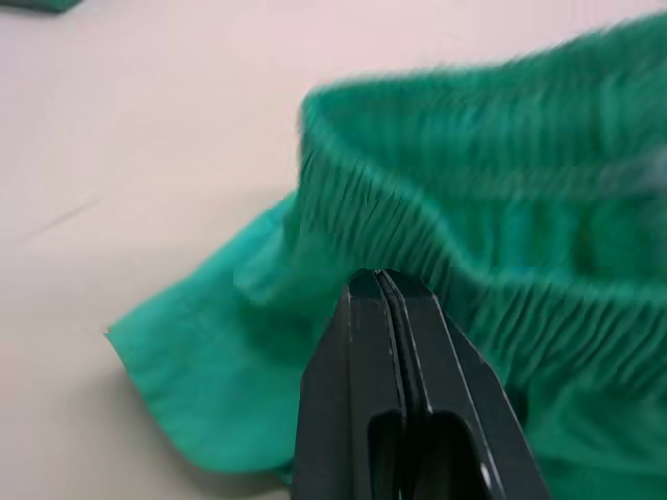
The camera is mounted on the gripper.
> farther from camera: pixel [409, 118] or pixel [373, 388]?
pixel [409, 118]
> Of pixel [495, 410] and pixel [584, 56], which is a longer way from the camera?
pixel [584, 56]
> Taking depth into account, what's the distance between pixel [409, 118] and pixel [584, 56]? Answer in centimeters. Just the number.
4.3
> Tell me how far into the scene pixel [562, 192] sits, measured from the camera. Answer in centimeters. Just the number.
10.3
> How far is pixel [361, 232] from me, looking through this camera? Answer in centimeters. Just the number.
9.5
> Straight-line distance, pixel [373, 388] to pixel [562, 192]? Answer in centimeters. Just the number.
7.7
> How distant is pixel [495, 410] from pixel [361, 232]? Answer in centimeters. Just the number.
4.9
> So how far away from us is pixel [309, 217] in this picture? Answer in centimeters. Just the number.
10.4
